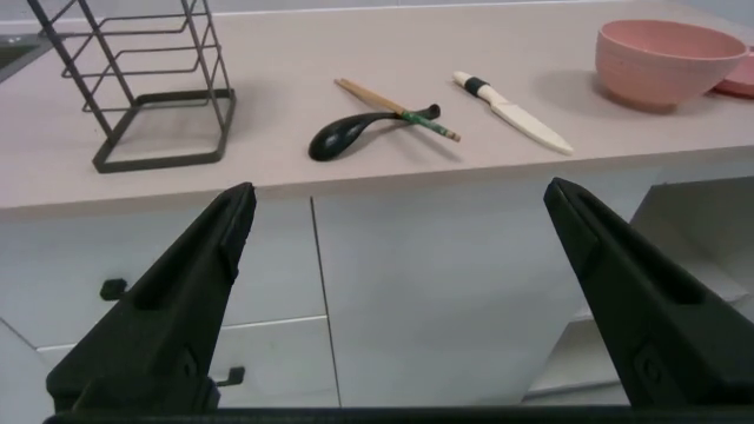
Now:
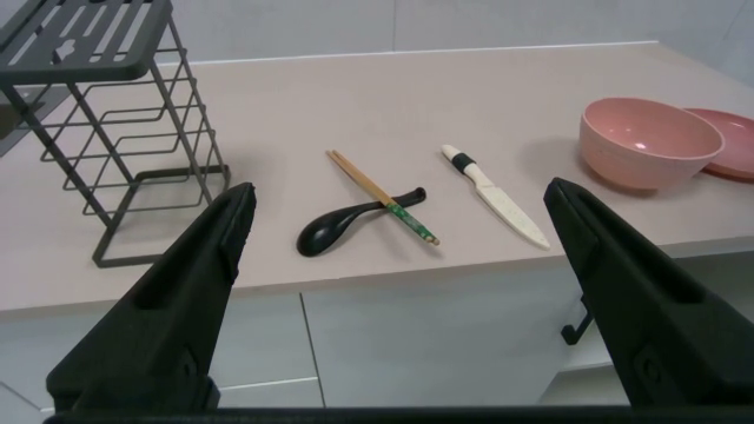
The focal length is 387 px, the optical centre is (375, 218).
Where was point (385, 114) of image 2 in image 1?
[393, 52]
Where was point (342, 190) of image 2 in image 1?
[352, 108]
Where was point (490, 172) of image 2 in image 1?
[505, 94]
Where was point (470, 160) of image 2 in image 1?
[484, 83]
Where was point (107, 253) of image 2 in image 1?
[109, 159]
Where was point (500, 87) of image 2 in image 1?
[508, 32]
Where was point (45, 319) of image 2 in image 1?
[43, 226]
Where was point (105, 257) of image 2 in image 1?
[107, 161]
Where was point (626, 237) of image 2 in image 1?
on the gripper
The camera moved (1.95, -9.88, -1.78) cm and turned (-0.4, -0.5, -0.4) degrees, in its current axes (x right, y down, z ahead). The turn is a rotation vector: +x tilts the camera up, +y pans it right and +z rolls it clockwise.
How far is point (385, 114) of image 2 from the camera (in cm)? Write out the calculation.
Same point in image 1: (393, 52)
Lens distortion: small
Corrected for the turn = (393, 52) rotated by (0.4, 0.5, 0.4) degrees = (398, 49)
Disparity in y = 49 - 114 = -65 px
Pixels from centre = 49 - 218 = -169 px
Depth = (focal length × move down - pixels from centre × move ahead) / disparity = (387 × (-9.88) - (-169) × (-1.78)) / (-65) = (-3823.56 - 300.82) / (-65) = -4124.38 / (-65) = 63.5 cm
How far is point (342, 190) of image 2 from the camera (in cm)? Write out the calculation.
Same point in image 1: (352, 108)
Lens distortion: small
Corrected for the turn = (352, 108) rotated by (0.4, 0.5, 0.4) degrees = (356, 105)
Disparity in y = 105 - 190 = -85 px
Pixels from centre = 105 - 218 = -113 px
Depth = (focal length × move down - pixels from centre × move ahead) / disparity = (387 × (-9.88) - (-113) × (-1.78)) / (-85) = (-3823.56 - 201.14) / (-85) = -4024.7 / (-85) = 47.3 cm
